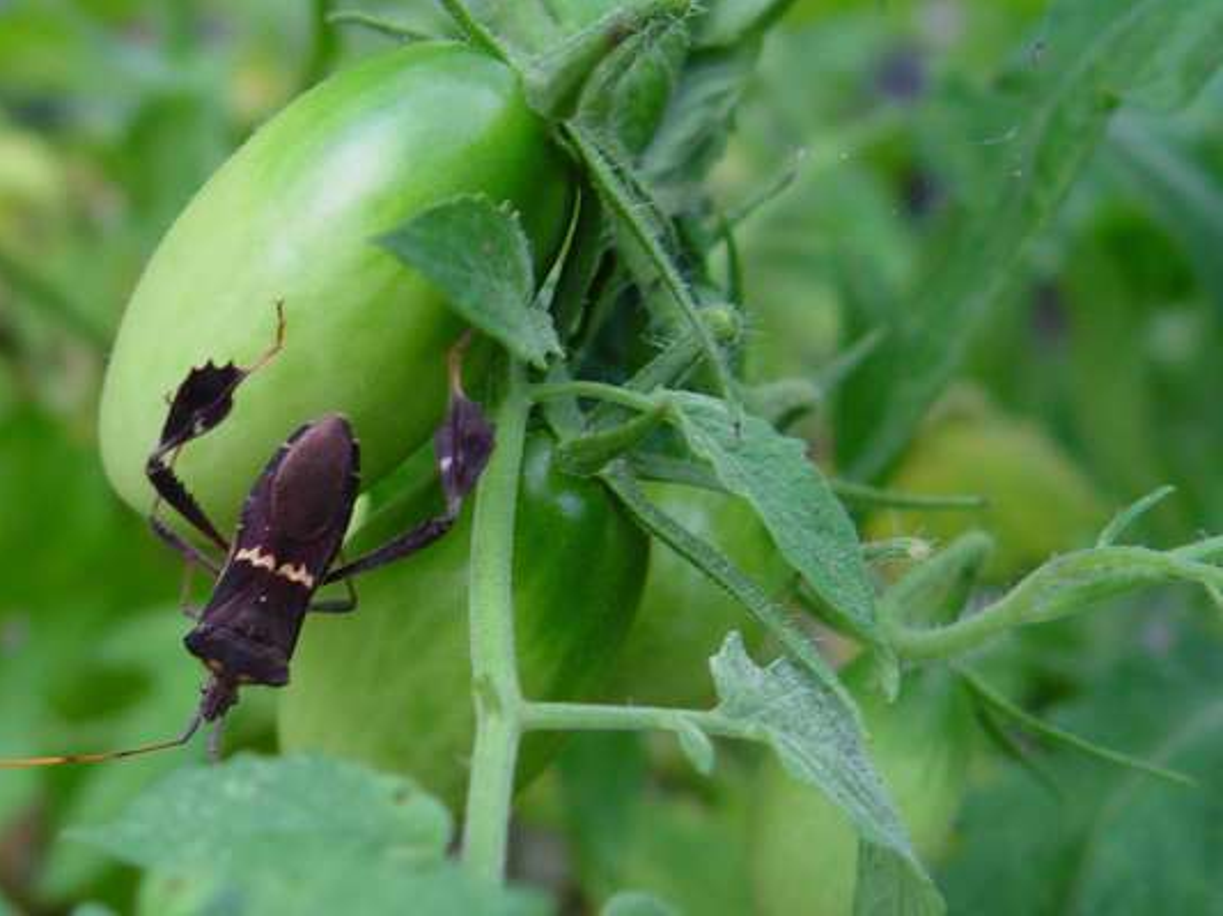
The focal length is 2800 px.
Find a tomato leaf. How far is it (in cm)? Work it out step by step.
Pixel: (813, 744)
Edges: (723, 646), (935, 891)
Span in the image = sqrt((935 - 723)^2 + (891 - 646)^2) = 324 px
Actual span ≈ 2.7 cm
Distance = focal length * actual span / span in the image = 2800 * 2.7 / 324 = 23.3 cm
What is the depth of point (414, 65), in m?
0.257
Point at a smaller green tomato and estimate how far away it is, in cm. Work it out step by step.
Pixel: (423, 632)
Edges: (285, 747), (629, 522)
Span in the image = sqrt((629 - 285)^2 + (747 - 522)^2) = 411 px
Actual span ≈ 3.9 cm
Distance = focal length * actual span / span in the image = 2800 * 3.9 / 411 = 26.6 cm
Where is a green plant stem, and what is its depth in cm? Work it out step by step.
Pixel: (496, 639)
Edges: (487, 878), (510, 363)
Span in the image = sqrt((510 - 487)^2 + (878 - 363)^2) = 516 px
Actual span ≈ 4.4 cm
Distance = focal length * actual span / span in the image = 2800 * 4.4 / 516 = 23.9 cm
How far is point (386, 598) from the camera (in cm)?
27.1
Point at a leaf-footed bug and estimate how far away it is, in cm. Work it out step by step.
Pixel: (281, 533)
Edges: (65, 763), (464, 336)
Span in the image = sqrt((464 - 65)^2 + (763 - 336)^2) = 584 px
Actual span ≈ 5.5 cm
Distance = focal length * actual span / span in the image = 2800 * 5.5 / 584 = 26.4 cm
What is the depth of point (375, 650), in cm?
27.1
